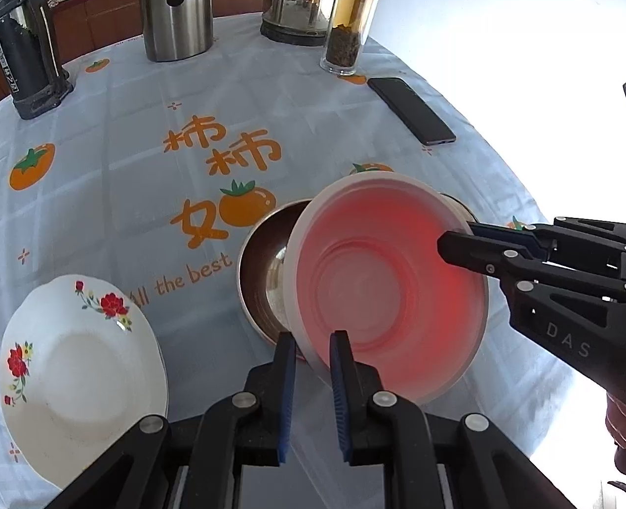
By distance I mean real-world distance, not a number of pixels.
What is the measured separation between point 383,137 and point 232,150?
19.8 cm

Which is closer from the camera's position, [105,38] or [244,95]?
[244,95]

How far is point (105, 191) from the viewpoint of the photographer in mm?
279

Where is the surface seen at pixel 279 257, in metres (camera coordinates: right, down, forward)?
(-0.025, 0.002, 0.231)

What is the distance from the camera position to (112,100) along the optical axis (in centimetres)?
35.2

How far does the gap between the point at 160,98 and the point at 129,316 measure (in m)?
0.334

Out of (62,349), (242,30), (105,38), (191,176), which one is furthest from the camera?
(105,38)

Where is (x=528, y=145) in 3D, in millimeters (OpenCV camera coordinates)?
(926, -476, 1002)

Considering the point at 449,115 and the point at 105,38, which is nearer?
the point at 449,115

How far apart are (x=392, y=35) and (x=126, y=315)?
2.322 m

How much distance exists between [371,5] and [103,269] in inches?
19.41

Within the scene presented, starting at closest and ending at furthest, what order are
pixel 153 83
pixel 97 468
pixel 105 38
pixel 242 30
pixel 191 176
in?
pixel 97 468 → pixel 191 176 → pixel 153 83 → pixel 242 30 → pixel 105 38

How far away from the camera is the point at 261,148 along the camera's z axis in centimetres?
33.3

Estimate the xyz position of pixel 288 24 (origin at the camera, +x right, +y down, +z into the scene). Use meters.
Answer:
(-0.045, -0.438, 0.456)

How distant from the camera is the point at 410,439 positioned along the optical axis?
0.061 m

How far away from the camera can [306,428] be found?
21.2 centimetres

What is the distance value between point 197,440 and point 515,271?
0.133 metres

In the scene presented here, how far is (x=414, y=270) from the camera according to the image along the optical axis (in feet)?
0.584

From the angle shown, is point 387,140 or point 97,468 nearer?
point 97,468

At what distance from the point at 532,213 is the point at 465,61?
128.4cm

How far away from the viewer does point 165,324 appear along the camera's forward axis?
0.757ft

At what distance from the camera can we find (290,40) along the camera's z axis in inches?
18.70

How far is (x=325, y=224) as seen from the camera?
151 millimetres
